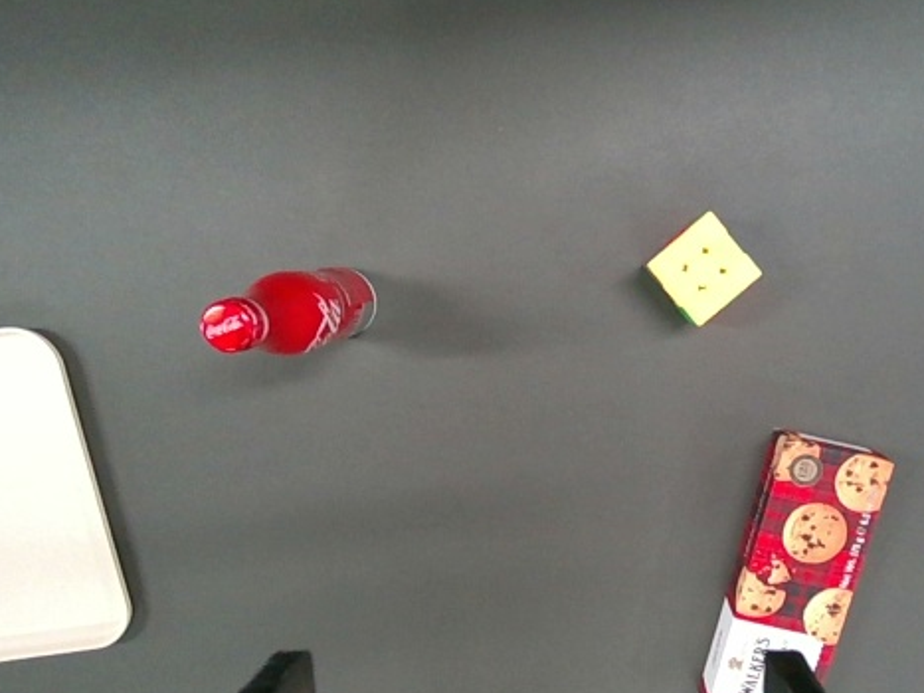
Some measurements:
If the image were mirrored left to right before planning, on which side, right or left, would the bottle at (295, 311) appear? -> Right.
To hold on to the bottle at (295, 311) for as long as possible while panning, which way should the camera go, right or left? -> Left.
